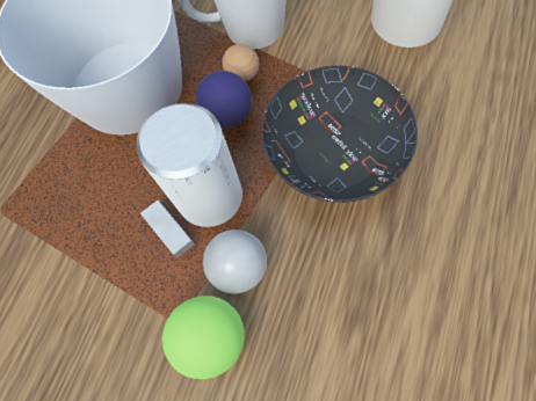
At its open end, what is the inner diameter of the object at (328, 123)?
Approximately 14.7 centimeters
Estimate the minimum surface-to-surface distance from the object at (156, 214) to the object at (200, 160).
Approximately 0.8 centimeters
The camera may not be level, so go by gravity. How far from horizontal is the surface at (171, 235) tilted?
Approximately 0°
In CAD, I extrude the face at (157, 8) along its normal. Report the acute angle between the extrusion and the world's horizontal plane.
Approximately 10°
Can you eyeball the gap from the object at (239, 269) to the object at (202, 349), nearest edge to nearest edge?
Approximately 0.7 centimeters
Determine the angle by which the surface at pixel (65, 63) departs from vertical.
Approximately 12°
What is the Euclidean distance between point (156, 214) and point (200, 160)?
Approximately 12.6 centimeters
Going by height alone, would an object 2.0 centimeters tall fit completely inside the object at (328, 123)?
Yes
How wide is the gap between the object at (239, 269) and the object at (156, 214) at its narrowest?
Approximately 2.5 centimeters
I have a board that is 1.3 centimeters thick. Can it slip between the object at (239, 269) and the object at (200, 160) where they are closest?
Yes
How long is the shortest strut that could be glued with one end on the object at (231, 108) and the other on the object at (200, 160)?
Approximately 3.7 centimeters
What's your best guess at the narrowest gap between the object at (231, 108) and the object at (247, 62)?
Approximately 0.6 centimeters
